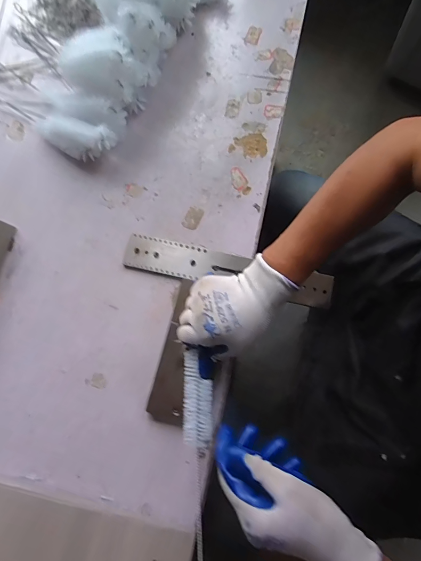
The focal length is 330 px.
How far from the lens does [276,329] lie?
1032 mm

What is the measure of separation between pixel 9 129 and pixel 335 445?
700 mm

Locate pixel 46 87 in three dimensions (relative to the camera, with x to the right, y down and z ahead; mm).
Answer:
(-269, -322, 559)

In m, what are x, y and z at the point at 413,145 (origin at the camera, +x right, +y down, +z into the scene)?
(0.202, -0.134, 0.304)

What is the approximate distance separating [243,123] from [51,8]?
0.43m

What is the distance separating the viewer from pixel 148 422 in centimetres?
43.7

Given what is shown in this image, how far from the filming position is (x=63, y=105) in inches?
20.23

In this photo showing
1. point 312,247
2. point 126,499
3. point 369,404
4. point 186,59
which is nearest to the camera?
point 312,247

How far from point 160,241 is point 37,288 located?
0.19m

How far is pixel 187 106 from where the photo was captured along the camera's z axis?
21.50 inches

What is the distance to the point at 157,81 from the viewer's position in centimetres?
54.4

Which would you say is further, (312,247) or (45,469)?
(45,469)

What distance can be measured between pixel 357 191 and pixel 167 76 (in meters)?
0.41

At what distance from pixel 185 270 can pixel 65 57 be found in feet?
1.19

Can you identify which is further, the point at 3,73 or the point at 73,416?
the point at 3,73

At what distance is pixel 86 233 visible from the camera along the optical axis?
1.661 feet

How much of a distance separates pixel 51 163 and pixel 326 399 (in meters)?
0.57

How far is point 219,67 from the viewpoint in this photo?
55.3 cm

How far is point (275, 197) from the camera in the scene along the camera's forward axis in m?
0.68

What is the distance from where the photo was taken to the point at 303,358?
0.58 metres

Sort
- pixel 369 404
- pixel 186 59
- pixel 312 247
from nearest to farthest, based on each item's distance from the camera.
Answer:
pixel 312 247
pixel 369 404
pixel 186 59

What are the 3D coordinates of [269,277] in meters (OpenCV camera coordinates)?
(0.072, -0.004, 0.383)

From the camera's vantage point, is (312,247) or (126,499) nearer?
(312,247)
